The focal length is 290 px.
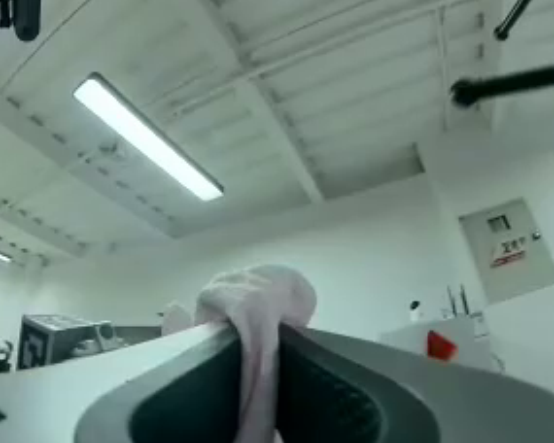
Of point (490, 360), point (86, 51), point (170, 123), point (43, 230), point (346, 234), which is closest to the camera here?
point (490, 360)

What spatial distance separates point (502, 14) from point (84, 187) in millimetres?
3209

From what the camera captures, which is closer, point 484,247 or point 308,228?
point 484,247

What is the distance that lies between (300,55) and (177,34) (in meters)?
0.707

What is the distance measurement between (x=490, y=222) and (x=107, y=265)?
404.6cm

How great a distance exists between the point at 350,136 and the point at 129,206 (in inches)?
83.39

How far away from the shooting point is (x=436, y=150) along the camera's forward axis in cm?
202.8

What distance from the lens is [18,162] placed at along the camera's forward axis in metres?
2.215

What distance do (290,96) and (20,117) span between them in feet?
6.695

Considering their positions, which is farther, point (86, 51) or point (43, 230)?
point (43, 230)

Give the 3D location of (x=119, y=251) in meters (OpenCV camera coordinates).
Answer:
(-2.031, 0.433, 3.565)

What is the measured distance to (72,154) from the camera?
6.965 ft

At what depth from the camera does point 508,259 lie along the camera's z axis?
1.509 meters

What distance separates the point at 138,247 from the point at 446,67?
3.575 metres

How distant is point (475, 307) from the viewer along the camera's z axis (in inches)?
59.28

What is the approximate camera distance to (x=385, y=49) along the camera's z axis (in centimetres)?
149.3

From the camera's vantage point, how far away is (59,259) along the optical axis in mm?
4247

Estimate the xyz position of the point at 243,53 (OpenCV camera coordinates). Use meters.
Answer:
(-0.182, -0.928, 1.456)

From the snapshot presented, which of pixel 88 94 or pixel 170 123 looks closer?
pixel 88 94

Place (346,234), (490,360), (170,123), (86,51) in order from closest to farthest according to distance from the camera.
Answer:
(490,360)
(86,51)
(170,123)
(346,234)

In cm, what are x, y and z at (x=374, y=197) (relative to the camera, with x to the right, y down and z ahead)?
(79.1, -18.6, 233.1)

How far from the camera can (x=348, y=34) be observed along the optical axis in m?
1.219

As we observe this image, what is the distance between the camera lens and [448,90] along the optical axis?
174.2 cm
